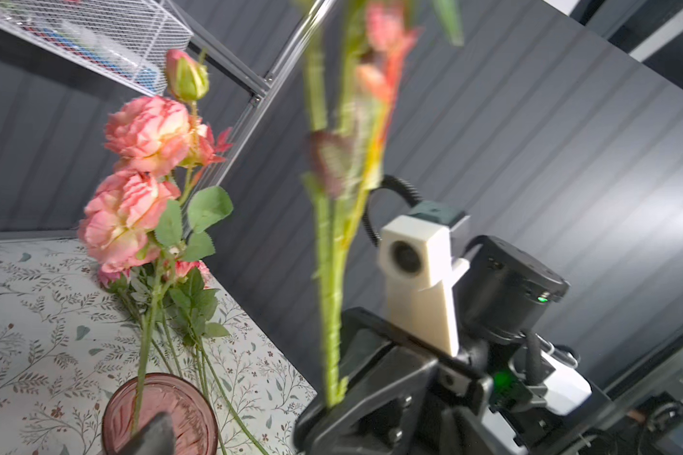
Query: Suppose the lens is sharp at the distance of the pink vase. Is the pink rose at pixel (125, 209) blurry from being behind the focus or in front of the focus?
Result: In front of the focus
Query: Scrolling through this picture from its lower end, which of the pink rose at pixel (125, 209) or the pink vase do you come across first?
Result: The pink vase
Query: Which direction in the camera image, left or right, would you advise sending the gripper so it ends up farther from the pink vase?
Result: Right
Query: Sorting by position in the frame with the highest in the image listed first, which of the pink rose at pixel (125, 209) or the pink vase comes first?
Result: The pink rose
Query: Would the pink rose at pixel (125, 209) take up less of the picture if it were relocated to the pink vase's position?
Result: Yes
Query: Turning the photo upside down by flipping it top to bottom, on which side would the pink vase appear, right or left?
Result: Left
